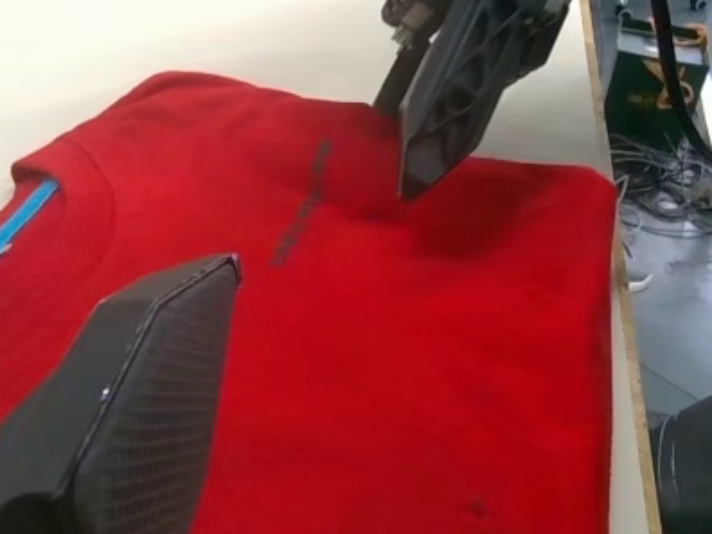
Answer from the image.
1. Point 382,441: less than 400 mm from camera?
yes
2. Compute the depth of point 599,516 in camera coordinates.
Approximately 178 mm.
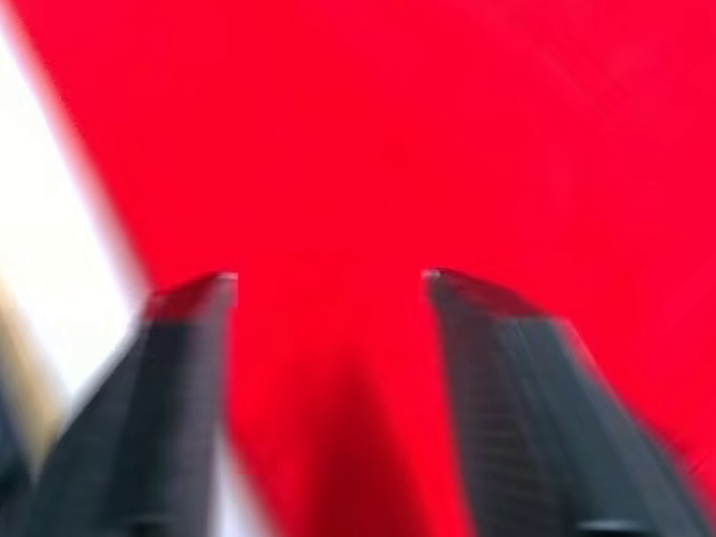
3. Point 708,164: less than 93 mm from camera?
no
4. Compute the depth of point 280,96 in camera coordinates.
Approximately 159 mm.
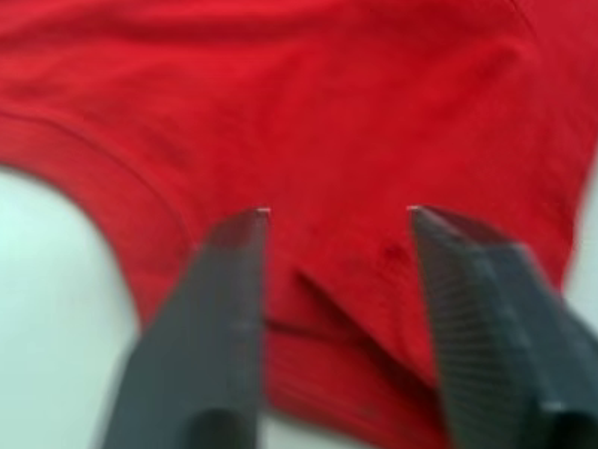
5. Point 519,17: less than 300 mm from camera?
yes
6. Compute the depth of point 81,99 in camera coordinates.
Approximately 213 mm.
